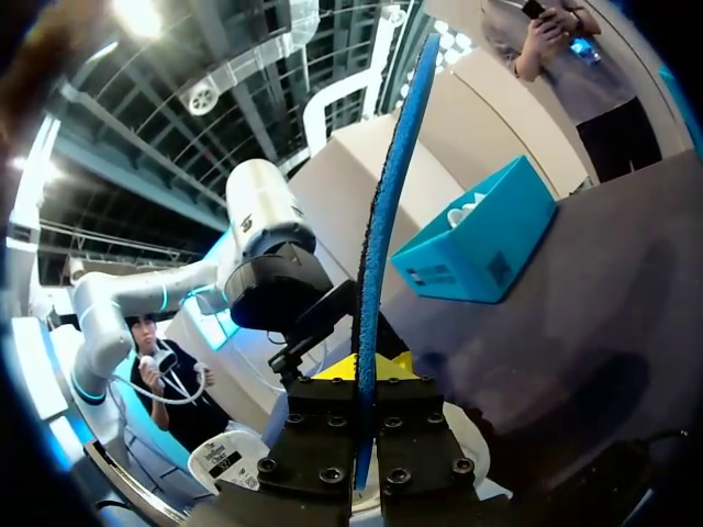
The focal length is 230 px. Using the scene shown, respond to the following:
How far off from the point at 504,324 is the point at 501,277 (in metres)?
0.088

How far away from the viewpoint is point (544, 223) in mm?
358

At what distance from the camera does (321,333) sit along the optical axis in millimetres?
209

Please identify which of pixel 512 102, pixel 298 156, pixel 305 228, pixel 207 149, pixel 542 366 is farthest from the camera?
pixel 298 156

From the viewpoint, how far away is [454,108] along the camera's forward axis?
1.634 metres

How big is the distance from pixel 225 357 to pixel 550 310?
2214mm

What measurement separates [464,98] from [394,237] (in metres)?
1.512

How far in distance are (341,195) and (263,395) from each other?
190.3 cm

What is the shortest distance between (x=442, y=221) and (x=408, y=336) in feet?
1.307

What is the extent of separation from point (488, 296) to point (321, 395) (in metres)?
0.347

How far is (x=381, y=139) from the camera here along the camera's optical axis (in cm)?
175.1

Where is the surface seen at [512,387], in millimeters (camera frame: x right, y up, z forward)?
(148, -119, 179)

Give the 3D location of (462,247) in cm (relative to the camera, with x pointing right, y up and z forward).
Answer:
(14.2, 3.4, 32.0)

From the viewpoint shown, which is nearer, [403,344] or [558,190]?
[403,344]

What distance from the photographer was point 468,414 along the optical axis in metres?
0.123

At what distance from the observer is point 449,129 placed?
174.2 cm

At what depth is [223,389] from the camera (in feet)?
5.813

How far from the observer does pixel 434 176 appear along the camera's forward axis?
1871mm

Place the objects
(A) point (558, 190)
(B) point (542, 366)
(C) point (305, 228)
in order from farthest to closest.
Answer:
(A) point (558, 190) > (C) point (305, 228) > (B) point (542, 366)

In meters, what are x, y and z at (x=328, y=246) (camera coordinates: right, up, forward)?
(-0.316, 0.200, 1.920)

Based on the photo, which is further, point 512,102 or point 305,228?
point 512,102

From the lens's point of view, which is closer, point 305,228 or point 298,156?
point 305,228

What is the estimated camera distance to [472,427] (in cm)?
10.9
